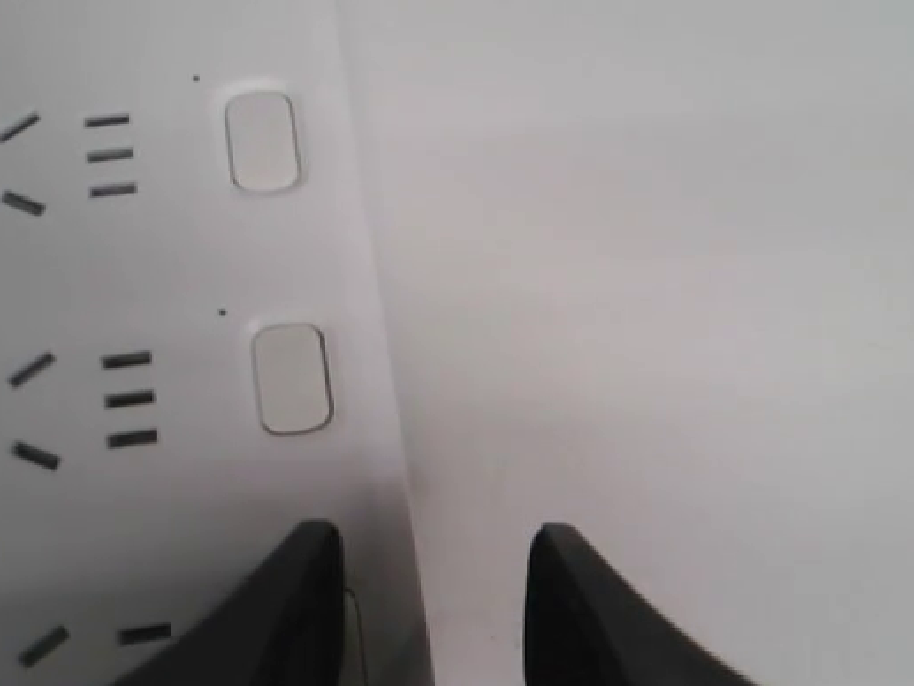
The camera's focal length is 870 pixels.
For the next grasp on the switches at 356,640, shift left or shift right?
Relative to the end effector, the switches at 356,640 falls on the left.
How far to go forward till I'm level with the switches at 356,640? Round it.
Depth-wise, along the approach, the switches at 356,640 lies in front of the fingers by 1 centimetre.
